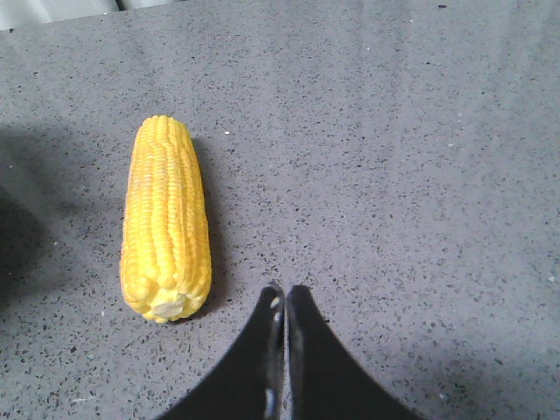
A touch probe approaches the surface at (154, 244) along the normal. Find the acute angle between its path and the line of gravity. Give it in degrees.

5

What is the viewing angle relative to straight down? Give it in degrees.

39

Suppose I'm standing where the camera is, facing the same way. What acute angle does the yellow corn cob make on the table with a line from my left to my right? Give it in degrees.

81

